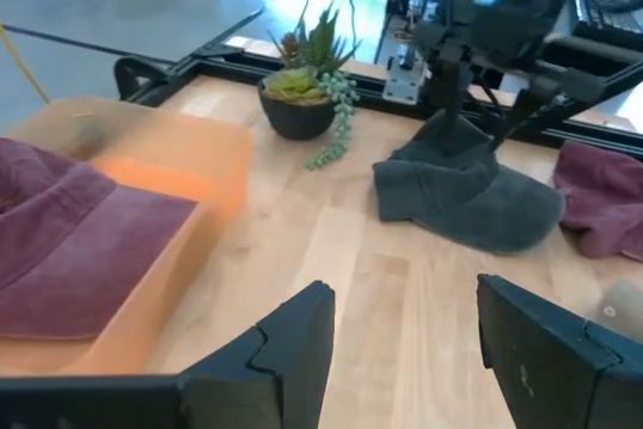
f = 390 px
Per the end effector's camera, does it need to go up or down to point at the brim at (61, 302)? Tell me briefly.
Go down to aim at the brim at (61, 302).

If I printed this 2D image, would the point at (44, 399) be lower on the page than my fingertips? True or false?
True.

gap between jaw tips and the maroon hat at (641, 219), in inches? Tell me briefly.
15.2 inches, roughly.

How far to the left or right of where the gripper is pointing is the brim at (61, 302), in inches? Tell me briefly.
8.4 inches to the left, more or less.

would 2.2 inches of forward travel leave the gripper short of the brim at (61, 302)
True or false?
True

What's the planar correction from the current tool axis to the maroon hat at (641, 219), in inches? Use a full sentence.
The gripper should go 10.5 inches to the right and 3.0 inches down.

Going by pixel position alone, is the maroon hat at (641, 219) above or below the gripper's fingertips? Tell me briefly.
The maroon hat at (641, 219) appears above the gripper's fingertips in the picture.

